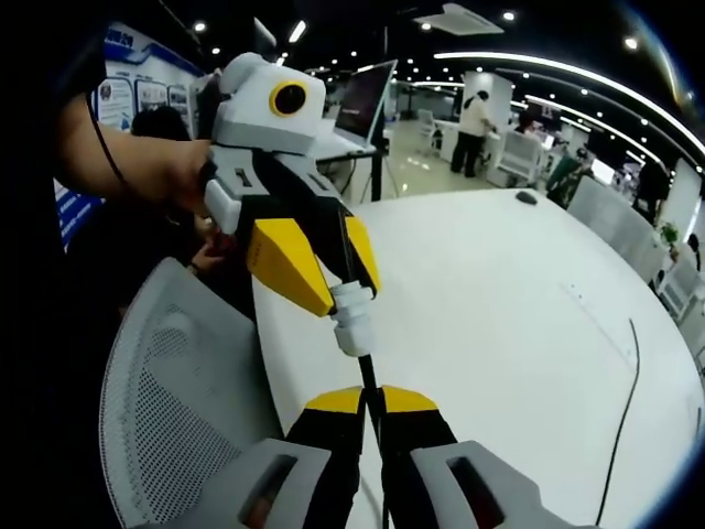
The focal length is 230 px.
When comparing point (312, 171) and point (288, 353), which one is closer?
point (312, 171)

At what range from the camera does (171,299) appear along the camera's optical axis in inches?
7.46

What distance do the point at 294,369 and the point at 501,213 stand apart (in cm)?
69.2

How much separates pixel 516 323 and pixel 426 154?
467.5 centimetres

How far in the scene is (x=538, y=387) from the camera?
227 millimetres

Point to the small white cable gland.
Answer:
(350,317)

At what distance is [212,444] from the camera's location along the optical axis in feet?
0.472

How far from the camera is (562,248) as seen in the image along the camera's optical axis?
1.607 ft

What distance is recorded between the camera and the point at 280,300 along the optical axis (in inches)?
13.73

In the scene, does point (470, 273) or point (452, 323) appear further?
point (470, 273)

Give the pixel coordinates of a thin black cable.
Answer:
(364, 374)

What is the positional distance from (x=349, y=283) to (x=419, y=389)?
211mm

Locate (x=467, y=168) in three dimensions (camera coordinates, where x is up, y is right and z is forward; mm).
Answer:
(1694, 1674, 3185)

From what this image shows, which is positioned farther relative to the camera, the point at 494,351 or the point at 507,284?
the point at 507,284

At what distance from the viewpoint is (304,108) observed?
0.423ft

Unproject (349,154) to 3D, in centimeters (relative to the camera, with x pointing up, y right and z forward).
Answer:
(27.6, -3.0, 49.0)

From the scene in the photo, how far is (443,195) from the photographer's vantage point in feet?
2.186

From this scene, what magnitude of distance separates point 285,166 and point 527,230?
2.167 ft

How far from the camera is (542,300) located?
34.8cm
